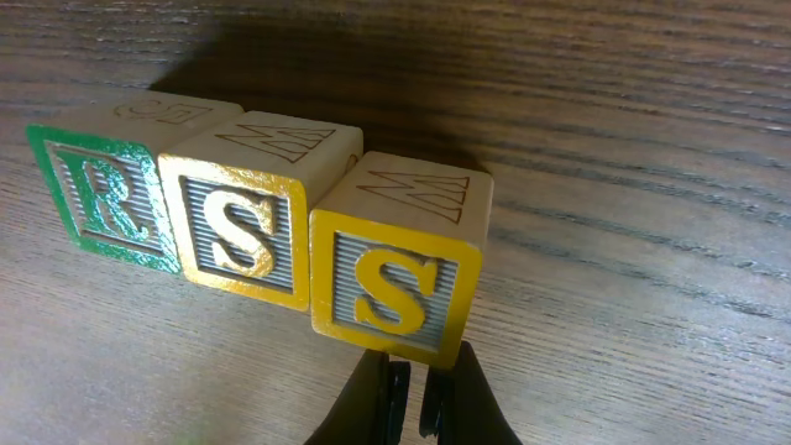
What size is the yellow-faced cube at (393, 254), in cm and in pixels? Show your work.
Real size ≈ 4.1 cm
Opposite edges: (375, 349), (412, 160)
Size in pixels = √((412 - 375)² + (349 - 160)²) = 193 px
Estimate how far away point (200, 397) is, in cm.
17.3
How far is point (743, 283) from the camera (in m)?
0.087
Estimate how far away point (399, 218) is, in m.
0.070
